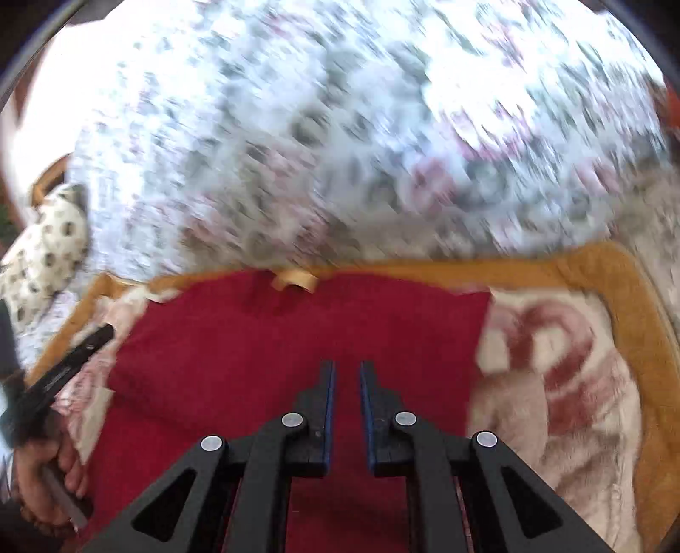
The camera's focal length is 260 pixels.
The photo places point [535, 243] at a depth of 218 mm.
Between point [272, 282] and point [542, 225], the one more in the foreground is point [542, 225].
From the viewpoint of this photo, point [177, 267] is 392 mm away.
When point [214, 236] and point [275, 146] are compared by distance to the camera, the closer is point [275, 146].
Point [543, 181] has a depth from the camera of 184 mm.
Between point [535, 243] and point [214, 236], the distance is 405 mm.
